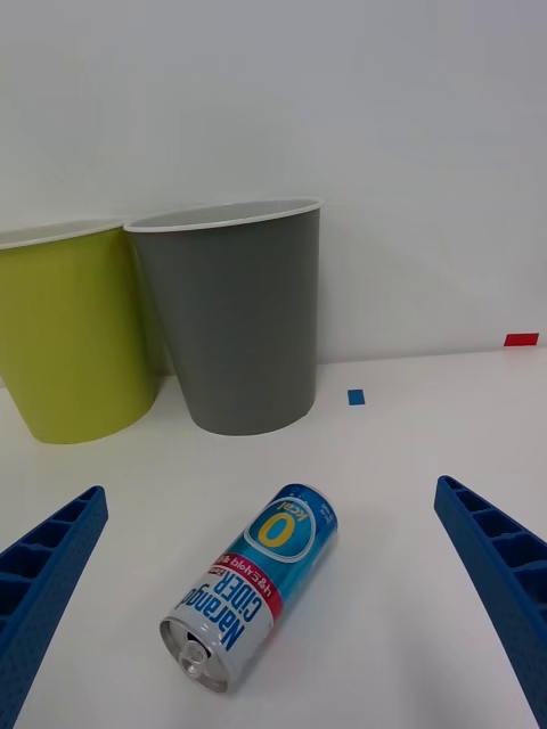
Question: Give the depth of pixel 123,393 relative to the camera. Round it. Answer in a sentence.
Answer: Pixel 123,393 sits 52 cm from the camera.

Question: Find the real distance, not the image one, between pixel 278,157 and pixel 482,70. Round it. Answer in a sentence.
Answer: The vector from pixel 278,157 to pixel 482,70 has a length of 24 cm.

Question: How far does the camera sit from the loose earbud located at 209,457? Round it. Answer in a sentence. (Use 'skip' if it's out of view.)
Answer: skip

